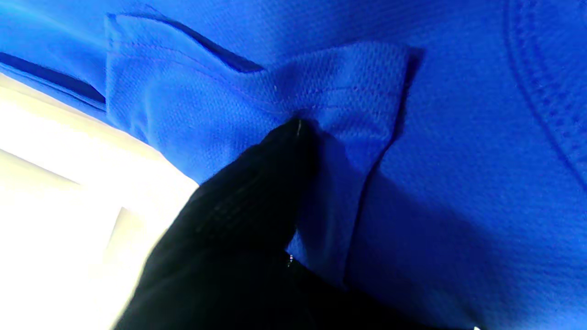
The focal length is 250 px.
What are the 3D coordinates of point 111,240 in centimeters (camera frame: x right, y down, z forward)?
(-22.0, 8.5, 29.5)

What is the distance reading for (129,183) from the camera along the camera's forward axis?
0.310 meters

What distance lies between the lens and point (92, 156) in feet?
1.020

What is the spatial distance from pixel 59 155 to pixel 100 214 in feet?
0.311

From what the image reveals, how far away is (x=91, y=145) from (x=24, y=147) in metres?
0.092

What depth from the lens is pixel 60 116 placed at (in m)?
0.315

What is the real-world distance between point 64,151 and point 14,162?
7.1cm

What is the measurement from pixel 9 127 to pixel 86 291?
24.4cm

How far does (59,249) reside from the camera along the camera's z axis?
284 mm

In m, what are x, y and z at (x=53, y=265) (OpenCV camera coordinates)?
(-0.274, 0.109, 0.278)

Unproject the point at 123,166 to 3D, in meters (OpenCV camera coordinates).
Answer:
(-0.217, -0.004, 0.312)

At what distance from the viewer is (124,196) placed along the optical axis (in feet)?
1.010

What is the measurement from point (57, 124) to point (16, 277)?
182mm

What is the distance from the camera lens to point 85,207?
301 millimetres

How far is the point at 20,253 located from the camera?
0.276 meters

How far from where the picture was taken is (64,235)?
0.949 feet

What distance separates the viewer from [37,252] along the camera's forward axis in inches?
11.00
